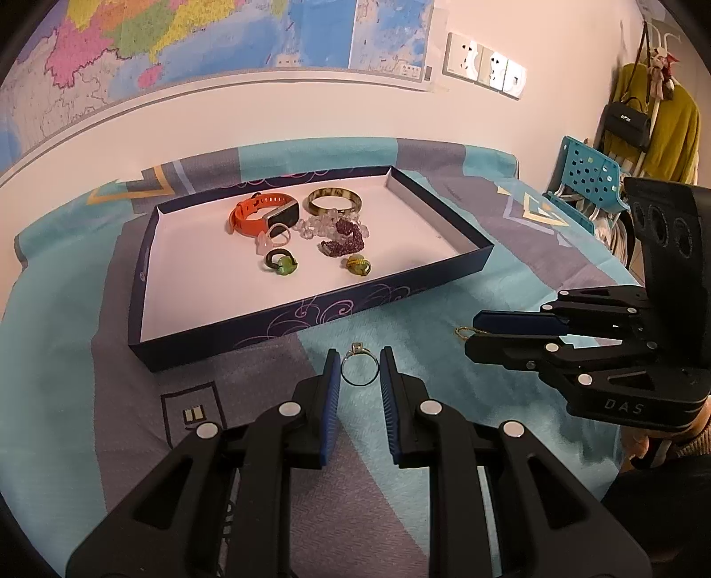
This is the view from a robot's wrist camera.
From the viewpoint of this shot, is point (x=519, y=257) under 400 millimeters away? Yep
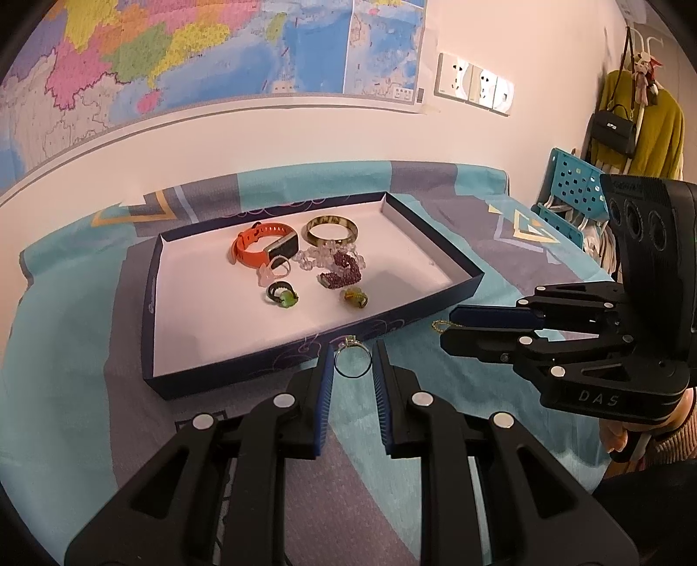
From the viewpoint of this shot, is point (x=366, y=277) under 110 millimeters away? Nope
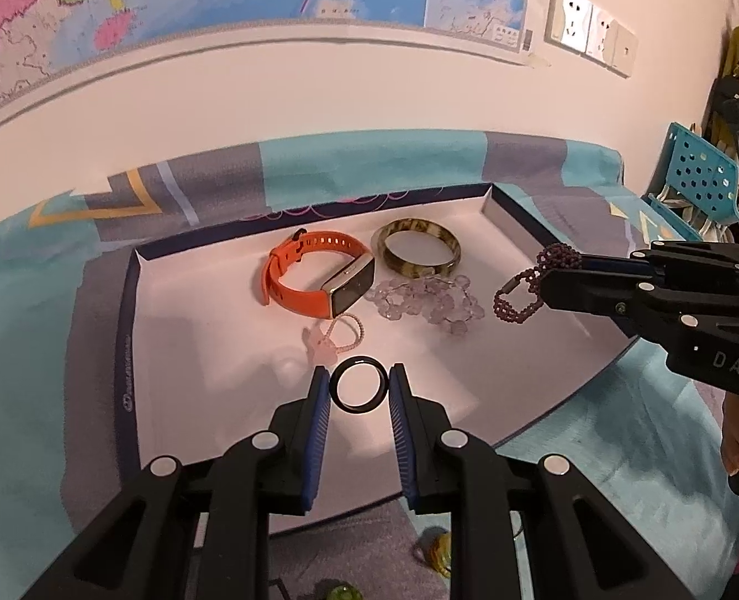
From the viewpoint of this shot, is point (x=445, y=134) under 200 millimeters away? Nope
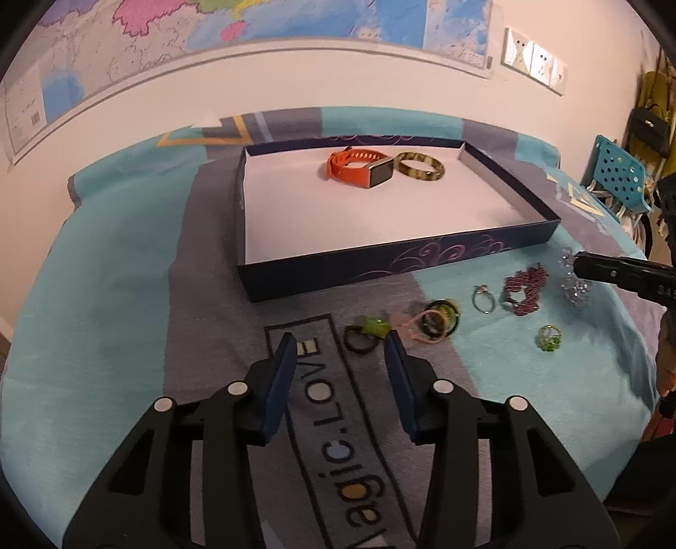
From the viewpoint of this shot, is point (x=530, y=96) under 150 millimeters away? Nope
